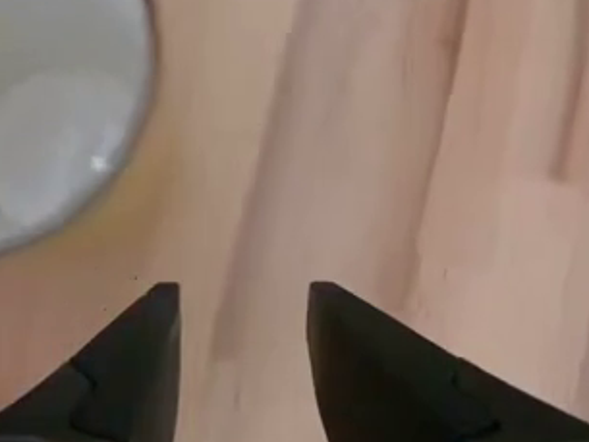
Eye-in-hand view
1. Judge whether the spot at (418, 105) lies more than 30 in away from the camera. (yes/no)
no
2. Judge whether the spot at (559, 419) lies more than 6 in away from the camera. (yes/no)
no
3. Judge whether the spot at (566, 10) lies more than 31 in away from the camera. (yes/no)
no
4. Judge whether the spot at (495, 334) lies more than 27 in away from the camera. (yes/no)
no
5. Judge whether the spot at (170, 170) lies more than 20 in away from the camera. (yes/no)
no
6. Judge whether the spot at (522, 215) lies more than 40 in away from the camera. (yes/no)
no
